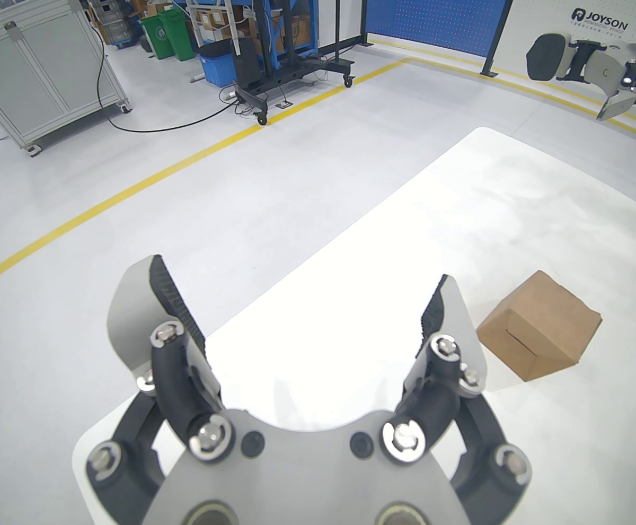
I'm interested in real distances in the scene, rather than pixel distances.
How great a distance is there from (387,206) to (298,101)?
2.117 m

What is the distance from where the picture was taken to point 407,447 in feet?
0.180

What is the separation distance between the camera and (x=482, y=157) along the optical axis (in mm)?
568

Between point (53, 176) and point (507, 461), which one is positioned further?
point (53, 176)

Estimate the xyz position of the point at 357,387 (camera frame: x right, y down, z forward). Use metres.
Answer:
(0.047, 0.147, 0.297)

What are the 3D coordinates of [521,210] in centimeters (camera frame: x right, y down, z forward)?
(38.5, -9.9, 47.4)

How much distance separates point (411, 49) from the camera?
9.107 ft

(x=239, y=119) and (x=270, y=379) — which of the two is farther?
(x=239, y=119)

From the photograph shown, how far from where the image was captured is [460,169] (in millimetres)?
544

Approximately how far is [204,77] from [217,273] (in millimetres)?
2659

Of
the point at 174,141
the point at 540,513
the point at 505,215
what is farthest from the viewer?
the point at 174,141

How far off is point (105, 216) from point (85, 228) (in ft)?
0.407

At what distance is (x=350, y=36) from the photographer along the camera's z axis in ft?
9.659

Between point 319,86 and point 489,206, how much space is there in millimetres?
2383

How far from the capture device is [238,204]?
1.409 m

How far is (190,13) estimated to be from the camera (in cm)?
242.2

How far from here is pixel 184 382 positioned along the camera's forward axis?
0.072 meters

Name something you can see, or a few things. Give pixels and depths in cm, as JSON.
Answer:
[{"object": "carton", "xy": [540, 326], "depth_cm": 25.8}]
